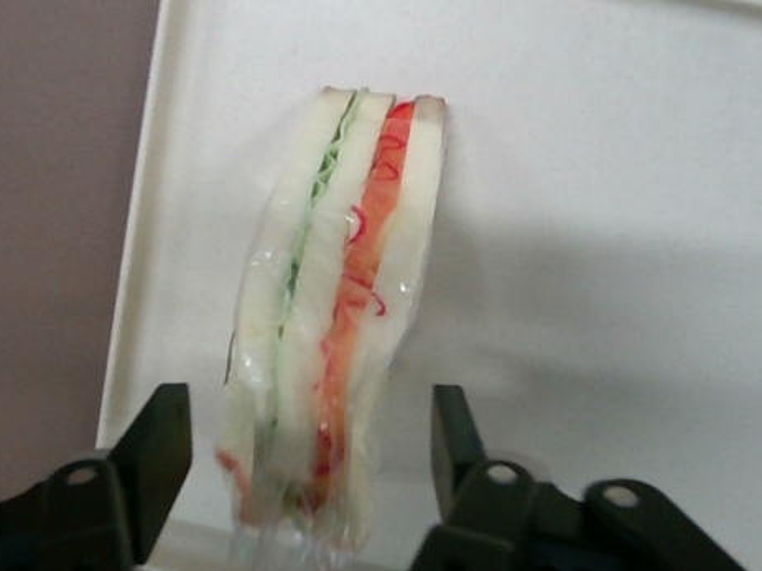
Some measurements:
the cream-beige rectangular tray at (652, 214) depth ... 9.3 inches.
straight-line distance the wrapped triangular white-bread sandwich at (323, 315) to the cream-beige rectangular tray at (652, 214) ... 5.4 inches.
the wrapped triangular white-bread sandwich at (323, 315) longest visible dimension ... 5.3 inches.
depth to the wrapped triangular white-bread sandwich at (323, 315) ... 6.7 inches.
the wrapped triangular white-bread sandwich at (323, 315) measured width ... 1.8 inches.
